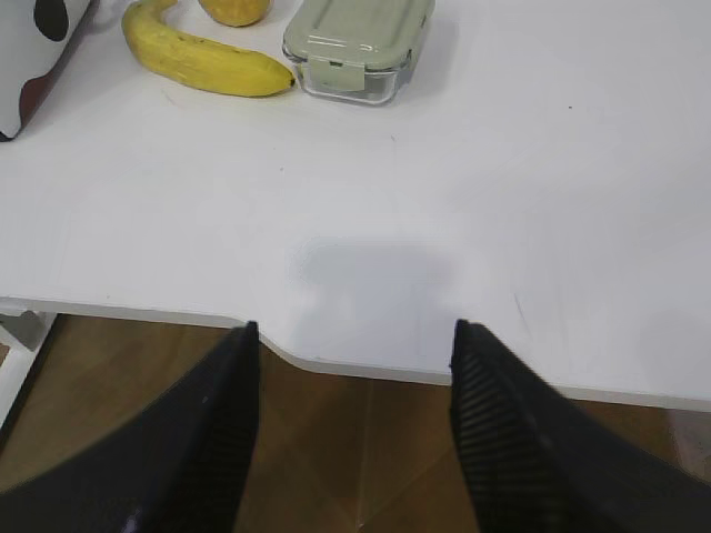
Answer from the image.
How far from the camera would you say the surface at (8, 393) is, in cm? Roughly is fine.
117
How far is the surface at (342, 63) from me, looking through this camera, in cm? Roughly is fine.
41
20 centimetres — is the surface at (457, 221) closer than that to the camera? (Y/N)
N.
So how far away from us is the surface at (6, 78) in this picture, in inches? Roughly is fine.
17
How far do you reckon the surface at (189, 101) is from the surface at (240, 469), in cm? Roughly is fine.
41
